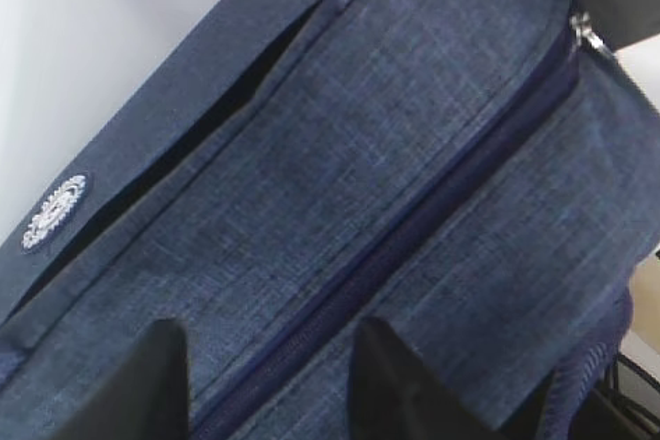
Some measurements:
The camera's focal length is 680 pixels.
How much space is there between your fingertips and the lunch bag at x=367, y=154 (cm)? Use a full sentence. Right now, the lunch bag at x=367, y=154 is 6.2 cm from the gripper tips.
